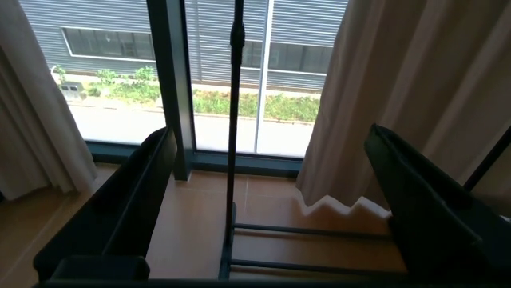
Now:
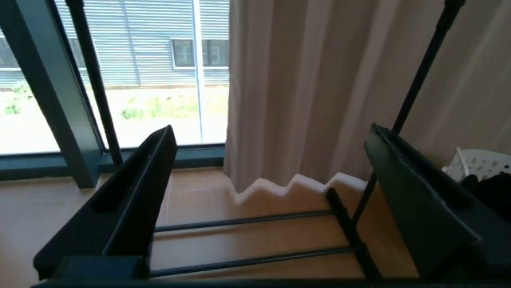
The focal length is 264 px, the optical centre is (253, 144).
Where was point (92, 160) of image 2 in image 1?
[188, 157]
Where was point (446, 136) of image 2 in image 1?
out of view
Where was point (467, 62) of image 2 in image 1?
out of view
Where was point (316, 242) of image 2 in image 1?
[374, 263]
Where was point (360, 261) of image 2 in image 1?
out of view
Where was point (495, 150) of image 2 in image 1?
out of view
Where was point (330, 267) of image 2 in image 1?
out of view
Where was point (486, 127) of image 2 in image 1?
out of view
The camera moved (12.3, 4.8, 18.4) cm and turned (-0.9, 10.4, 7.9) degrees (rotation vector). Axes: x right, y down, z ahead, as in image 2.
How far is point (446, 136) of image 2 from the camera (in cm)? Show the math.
Same point in image 1: out of view, so can't triangulate
Estimated depth ≈ 114.9 cm
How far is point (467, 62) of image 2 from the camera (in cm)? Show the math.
Same point in image 1: out of view, so can't triangulate
Estimated depth ≈ 90.4 cm
